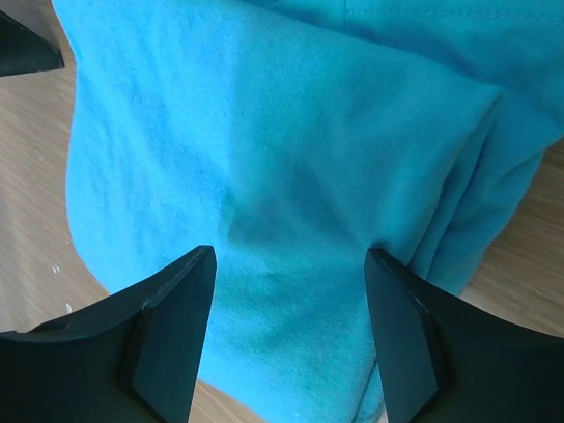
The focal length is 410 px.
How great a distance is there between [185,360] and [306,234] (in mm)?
57

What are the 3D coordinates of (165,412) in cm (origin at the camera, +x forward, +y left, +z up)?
(9.7, 2.8, -4.7)

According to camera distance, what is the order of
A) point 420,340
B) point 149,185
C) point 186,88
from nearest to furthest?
point 420,340
point 186,88
point 149,185

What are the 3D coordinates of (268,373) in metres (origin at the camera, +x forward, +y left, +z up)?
(0.172, 0.006, -0.068)

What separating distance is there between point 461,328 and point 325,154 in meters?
0.070

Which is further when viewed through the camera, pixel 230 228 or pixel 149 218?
pixel 149 218

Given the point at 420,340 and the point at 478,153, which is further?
the point at 478,153

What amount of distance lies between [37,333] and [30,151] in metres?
0.315

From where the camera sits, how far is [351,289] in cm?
14.2

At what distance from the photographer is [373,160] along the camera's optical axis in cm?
11.9

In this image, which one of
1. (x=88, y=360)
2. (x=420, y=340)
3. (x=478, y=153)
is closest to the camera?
(x=88, y=360)

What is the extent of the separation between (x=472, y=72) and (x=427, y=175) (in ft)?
0.099

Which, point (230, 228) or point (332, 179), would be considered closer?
point (332, 179)

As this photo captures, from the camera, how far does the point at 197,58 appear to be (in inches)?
5.72

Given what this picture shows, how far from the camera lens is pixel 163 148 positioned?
0.170 metres

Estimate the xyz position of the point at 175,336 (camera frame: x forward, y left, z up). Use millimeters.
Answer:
(104, 27, -32)

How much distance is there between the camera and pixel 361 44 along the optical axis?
113mm

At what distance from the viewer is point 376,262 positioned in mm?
124

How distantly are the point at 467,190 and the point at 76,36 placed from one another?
172mm

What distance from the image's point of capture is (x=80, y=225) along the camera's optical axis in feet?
0.746

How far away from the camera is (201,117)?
15.2 centimetres

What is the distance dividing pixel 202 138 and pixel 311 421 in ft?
0.402

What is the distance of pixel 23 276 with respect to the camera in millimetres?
454
